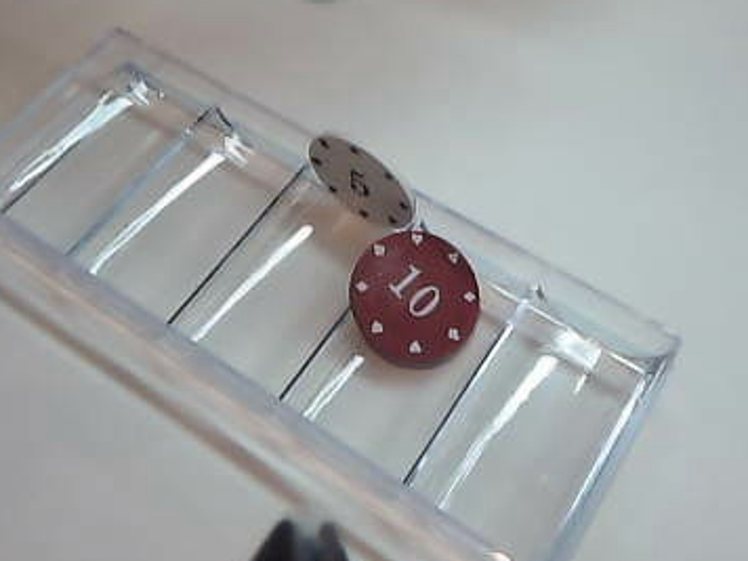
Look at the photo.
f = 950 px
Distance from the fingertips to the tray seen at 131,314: 8.1 inches.
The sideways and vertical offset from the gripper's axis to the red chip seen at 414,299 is 0.5 inches to the right and 3.8 inches down.
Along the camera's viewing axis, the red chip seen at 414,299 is 10.8 inches out.
